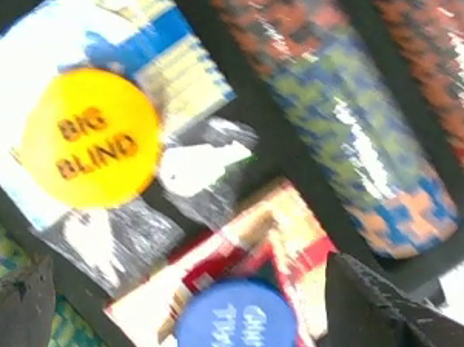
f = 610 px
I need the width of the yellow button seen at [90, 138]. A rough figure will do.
5 centimetres
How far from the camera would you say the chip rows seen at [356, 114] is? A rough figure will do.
22 centimetres
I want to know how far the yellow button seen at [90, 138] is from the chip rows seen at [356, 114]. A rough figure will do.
10 centimetres
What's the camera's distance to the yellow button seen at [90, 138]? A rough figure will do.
21 centimetres
